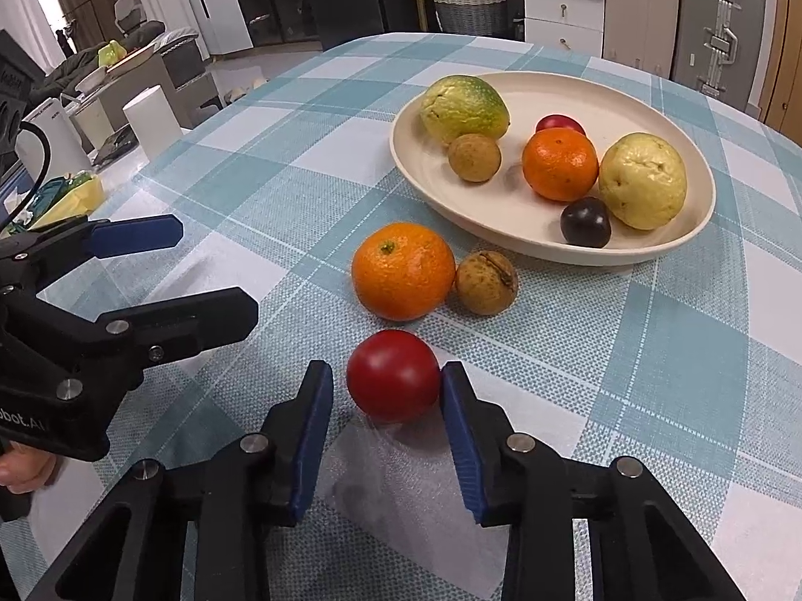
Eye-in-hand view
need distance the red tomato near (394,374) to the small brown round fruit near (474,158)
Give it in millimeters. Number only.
133
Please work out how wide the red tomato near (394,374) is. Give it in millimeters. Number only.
31
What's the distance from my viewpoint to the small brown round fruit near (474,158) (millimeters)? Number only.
193
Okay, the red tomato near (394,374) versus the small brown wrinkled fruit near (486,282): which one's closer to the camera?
red tomato
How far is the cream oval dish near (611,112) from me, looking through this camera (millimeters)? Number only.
231
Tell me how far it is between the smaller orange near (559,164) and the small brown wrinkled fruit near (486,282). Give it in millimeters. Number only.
83
